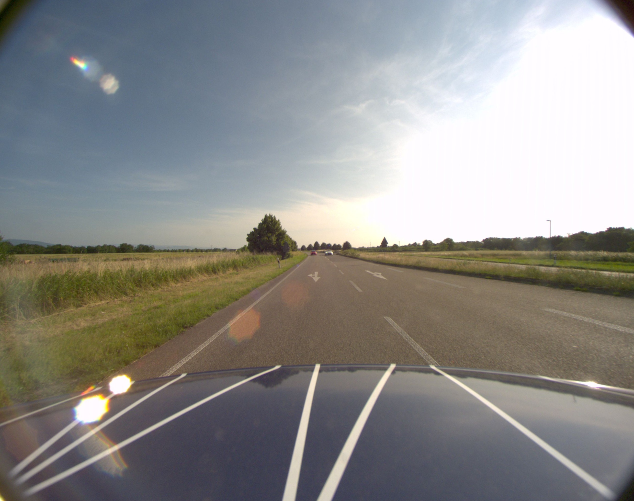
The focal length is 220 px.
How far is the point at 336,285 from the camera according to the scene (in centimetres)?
1027

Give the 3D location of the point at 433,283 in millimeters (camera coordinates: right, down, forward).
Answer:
(5145, 1376, 9906)

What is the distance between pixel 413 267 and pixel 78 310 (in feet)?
55.5

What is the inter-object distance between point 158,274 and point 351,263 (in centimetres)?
1741

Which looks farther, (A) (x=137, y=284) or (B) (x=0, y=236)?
(B) (x=0, y=236)

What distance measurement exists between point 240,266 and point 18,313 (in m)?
13.9

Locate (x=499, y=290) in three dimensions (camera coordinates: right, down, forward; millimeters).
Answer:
(6537, 1341, 8030)

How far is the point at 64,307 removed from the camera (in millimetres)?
6351

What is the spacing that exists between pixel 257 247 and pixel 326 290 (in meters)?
35.1

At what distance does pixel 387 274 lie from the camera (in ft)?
45.7

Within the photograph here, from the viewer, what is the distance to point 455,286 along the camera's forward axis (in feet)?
30.2

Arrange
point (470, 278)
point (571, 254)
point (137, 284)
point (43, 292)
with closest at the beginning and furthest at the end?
point (43, 292) < point (137, 284) < point (470, 278) < point (571, 254)

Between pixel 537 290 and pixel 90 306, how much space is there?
15028 millimetres

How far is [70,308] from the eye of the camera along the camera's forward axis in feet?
21.3

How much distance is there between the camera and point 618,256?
2131cm

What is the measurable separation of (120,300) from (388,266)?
56.7 ft

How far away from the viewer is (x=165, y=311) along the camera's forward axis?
19.4 ft

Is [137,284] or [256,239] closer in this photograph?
[137,284]

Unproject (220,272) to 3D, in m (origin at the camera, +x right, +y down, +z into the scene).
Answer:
(-6.97, 1.38, 15.85)

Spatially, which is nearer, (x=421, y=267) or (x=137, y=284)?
(x=137, y=284)

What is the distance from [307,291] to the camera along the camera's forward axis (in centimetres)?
889

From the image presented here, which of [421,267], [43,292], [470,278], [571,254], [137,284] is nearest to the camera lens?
[43,292]

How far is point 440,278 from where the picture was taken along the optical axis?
1150 centimetres
